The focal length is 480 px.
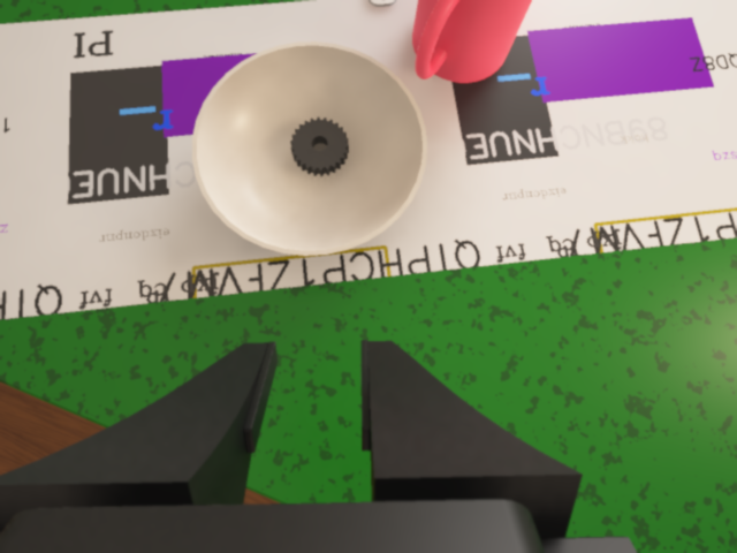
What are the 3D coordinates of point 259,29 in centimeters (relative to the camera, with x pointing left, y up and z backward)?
(8.5, 19.3, -37.2)

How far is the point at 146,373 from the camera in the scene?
310mm

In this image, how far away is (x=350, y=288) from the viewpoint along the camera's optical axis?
327 mm

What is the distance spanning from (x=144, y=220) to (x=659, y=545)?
39.7 centimetres

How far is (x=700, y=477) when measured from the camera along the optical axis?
30.7cm

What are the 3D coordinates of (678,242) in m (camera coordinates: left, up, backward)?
(-0.223, 0.024, -0.343)

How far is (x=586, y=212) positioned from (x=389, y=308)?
16.0 cm

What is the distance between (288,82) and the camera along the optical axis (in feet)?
1.112

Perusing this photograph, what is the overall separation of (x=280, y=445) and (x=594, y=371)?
21.3 centimetres

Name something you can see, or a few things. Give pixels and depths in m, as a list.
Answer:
- bowl [265, 164]: 0.341 m
- gear [317, 136]: 0.336 m

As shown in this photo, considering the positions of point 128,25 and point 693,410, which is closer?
point 693,410

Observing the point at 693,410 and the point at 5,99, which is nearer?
the point at 693,410

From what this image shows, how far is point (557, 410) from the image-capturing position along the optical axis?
0.313 m

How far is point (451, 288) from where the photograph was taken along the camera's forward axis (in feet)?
1.081

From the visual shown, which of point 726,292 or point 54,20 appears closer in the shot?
point 726,292

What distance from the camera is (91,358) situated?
0.311 m

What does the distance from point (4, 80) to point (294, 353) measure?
0.299m

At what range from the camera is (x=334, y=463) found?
30.1 cm
